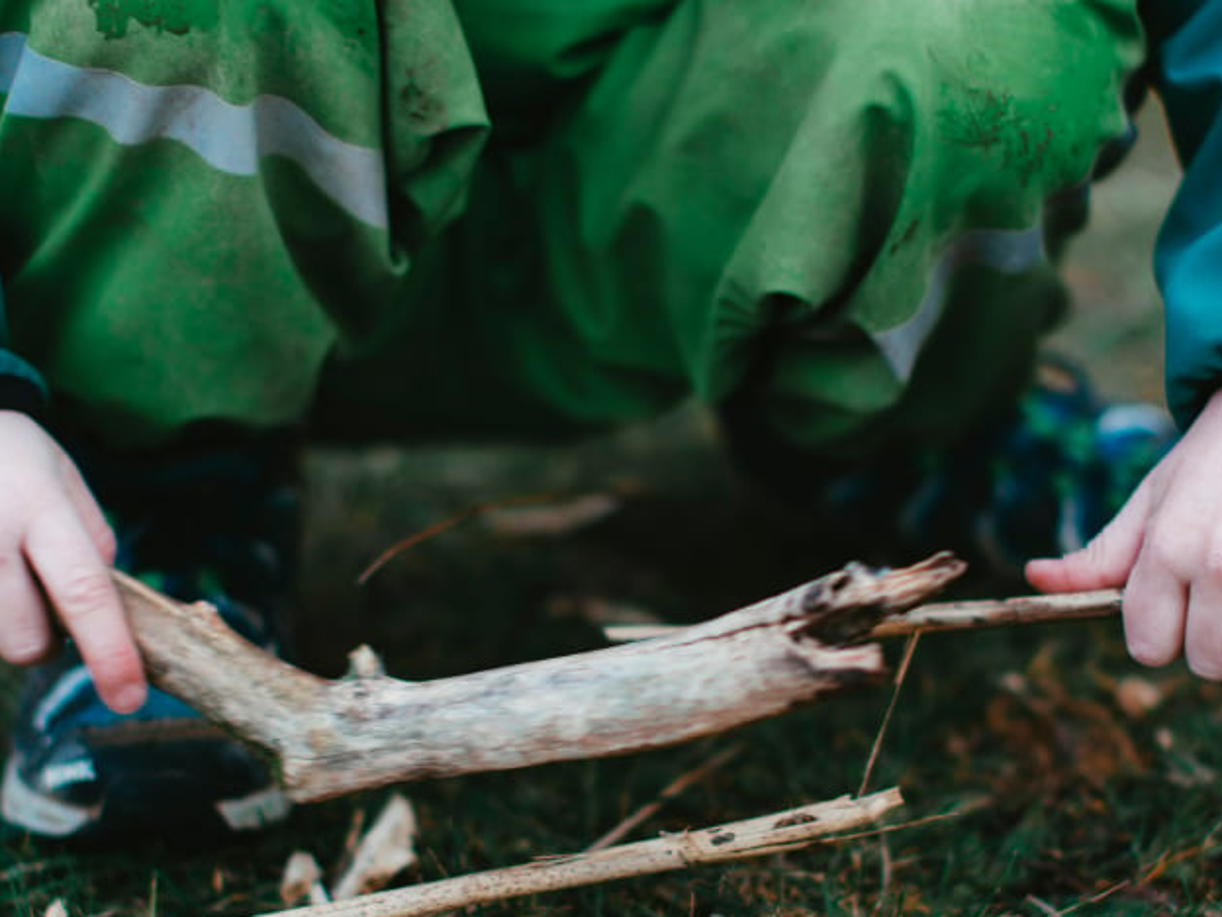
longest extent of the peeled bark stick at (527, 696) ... 7.8 inches.
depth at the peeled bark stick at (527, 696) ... 17.0 inches.
